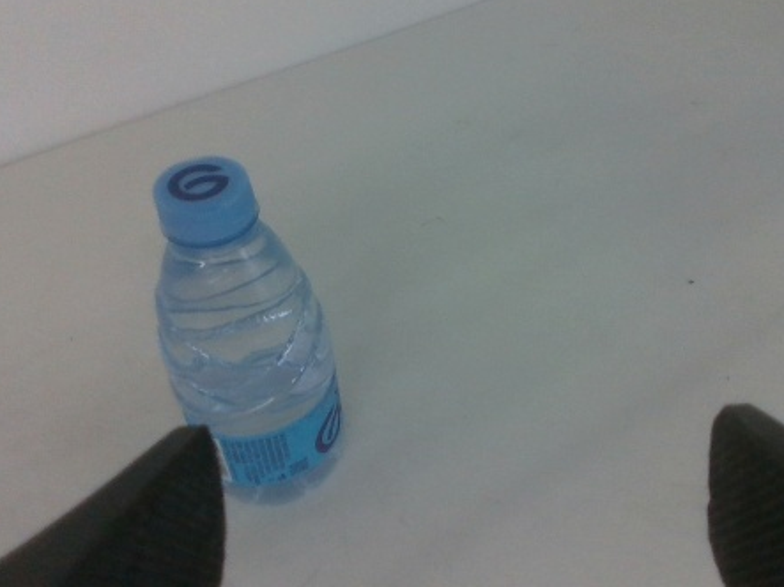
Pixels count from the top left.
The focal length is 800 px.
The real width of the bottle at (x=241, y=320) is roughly 0.060m.
